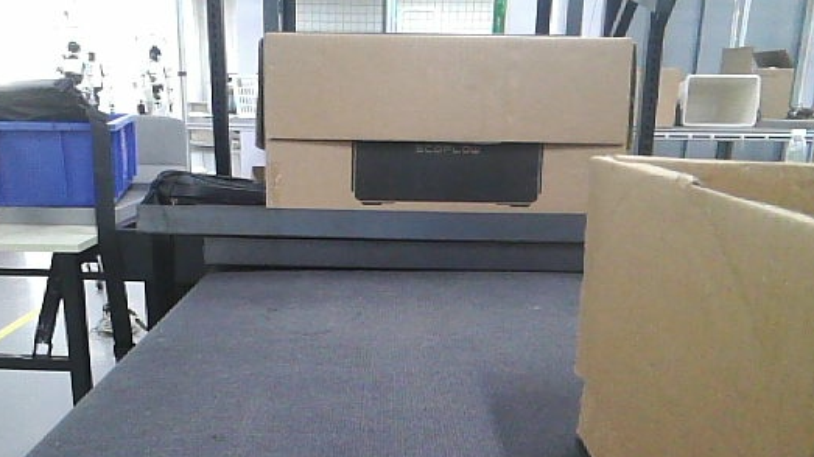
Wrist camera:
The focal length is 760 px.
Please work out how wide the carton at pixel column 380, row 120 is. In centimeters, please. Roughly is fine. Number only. 22
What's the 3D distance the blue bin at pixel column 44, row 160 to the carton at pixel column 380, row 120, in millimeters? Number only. 820
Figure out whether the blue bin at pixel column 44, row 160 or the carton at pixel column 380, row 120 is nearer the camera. carton
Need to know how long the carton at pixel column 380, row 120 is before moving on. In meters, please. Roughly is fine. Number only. 0.47
